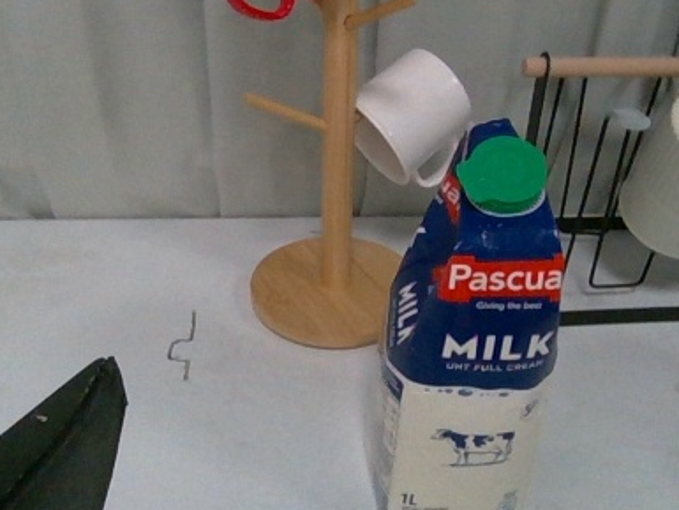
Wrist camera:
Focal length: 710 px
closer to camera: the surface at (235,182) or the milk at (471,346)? milk at (471,346)
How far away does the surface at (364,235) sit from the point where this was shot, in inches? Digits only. 24.1
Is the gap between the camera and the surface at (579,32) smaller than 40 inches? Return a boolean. true
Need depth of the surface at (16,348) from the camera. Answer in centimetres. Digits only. 48.7
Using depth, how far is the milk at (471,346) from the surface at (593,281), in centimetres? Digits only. 30.7
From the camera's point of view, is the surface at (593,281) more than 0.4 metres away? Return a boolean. true
